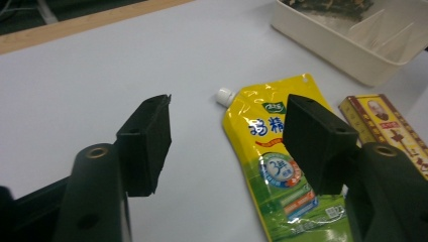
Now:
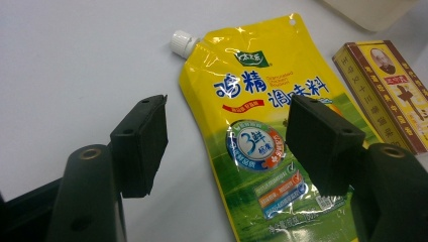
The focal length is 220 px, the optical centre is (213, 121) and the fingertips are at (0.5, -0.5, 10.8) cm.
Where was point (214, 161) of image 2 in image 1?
[250, 181]
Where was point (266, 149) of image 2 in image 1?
[288, 173]
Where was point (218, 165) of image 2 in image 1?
[253, 184]
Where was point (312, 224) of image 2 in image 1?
[324, 228]
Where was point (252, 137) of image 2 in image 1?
[277, 165]
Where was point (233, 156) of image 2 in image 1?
[264, 177]
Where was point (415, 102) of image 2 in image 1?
[405, 143]
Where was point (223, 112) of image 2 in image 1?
[256, 146]
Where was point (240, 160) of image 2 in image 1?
[269, 180]
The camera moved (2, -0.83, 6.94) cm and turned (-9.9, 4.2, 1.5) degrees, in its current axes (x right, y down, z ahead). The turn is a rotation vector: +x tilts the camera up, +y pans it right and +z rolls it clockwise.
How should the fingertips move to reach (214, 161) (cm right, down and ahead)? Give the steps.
Match in image 1: (250, 181)
Lens distortion: small
Without the rotation = (250, 181) rotated by (9.9, -4.2, -1.5) degrees = (234, 141)
Parallax in x = 234 − 214 = 20 px
Pixels from centre = 234 − 213 = 21 px
Depth = (focal length × move right − pixels from centre × move ahead) ÷ parallax = (220 × 2 − 21 × 6.94) ÷ 20 = (440 − 145.74) ÷ 20 = 294.26 ÷ 20 = 14.7 cm
Right of the camera = (x − centre x) × depth ÷ focal length = (214 − 213) × 14.7 ÷ 220 = 0.1 cm
Down from the camera = (y − centre y) × depth ÷ focal length = (161 − 121) × 14.7 ÷ 220 = 2.7 cm
From the fingertips = (right, down, depth) − fingertips = (0.1, 2.7, 14.7) − (0.5, -0.5, 10.8) = (-0.4, 3.2, 3.9) cm
Is that point where the fingertips would close? no
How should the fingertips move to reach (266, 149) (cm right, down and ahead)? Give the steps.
Match in image 1: (288, 173)
Lens distortion: small
Without the rotation = (288, 173) rotated by (9.9, -4.2, -1.5) degrees = (270, 132)
Parallax in y = 132 − 149 = -17 px
Pixels from centre = 132 − 121 = 11 px
Depth = (focal length × move down − pixels from centre × move ahead) ÷ parallax = (220 × (-0.83) − 11 × 6.94) ÷ (-17) = (-182.6 − 76.34) ÷ (-17) = -258.94 ÷ (-17) = 15.2 cm
Right of the camera = (x − centre x) × depth ÷ focal length = (266 − 213) × 15.2 ÷ 220 = 3.7 cm
Down from the camera = (y − centre y) × depth ÷ focal length = (149 − 121) × 15.2 ÷ 220 = 1.9 cm
From the fingertips = (right, down, depth) − fingertips = (3.7, 1.9, 15.2) − (0.5, -0.5, 10.8) = (3.2, 2.4, 4.4) cm
Is that point where the fingertips would close? no
